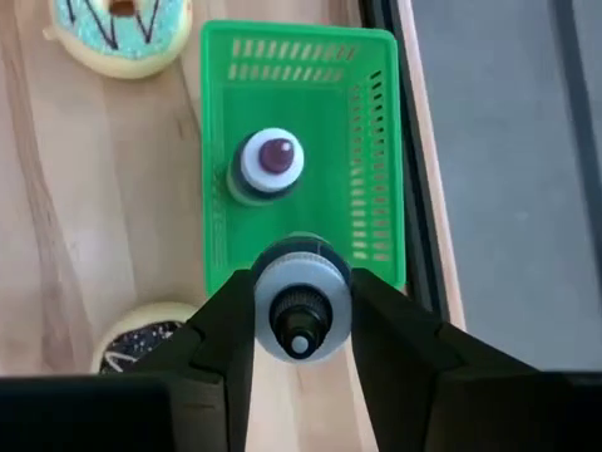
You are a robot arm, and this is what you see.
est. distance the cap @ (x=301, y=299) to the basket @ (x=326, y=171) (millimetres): 196
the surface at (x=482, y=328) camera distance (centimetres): 126
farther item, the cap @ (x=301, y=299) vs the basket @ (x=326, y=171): basket
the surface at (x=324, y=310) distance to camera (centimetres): 10
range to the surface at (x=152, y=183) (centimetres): 26
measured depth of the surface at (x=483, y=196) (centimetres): 127
